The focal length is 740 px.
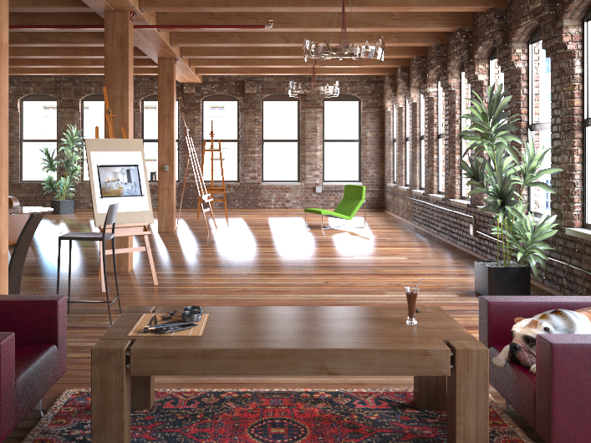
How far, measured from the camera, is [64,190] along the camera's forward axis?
17317 millimetres

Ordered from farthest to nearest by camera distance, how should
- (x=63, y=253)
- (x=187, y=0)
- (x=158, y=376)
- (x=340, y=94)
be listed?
(x=340, y=94), (x=63, y=253), (x=187, y=0), (x=158, y=376)

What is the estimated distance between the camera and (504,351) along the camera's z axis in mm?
3855

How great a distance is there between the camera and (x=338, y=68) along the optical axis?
15.8 meters

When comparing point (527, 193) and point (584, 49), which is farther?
point (527, 193)

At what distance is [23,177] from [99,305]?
1211 centimetres

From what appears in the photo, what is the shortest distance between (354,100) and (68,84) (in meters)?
6.92

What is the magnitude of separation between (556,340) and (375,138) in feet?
48.7

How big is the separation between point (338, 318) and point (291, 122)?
14.4 meters

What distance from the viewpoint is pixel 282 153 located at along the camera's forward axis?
59.2 ft

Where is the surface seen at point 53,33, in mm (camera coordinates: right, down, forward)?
(-3795, -2937, 11262)

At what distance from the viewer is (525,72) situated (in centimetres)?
859

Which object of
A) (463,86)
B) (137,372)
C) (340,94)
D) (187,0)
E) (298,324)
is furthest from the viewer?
(340,94)

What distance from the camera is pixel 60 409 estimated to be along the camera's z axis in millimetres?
4077

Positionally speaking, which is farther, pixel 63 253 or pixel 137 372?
pixel 63 253

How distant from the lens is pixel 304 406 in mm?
4177

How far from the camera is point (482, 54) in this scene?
995 centimetres

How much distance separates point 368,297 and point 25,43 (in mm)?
7231

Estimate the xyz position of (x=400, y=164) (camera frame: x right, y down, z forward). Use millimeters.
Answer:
(2270, -1242, 16059)

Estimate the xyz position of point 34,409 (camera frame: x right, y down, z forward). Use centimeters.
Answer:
(-144, 103, 413)

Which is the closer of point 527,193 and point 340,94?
point 527,193

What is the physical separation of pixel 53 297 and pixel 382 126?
569 inches

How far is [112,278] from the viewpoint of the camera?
27.2 feet
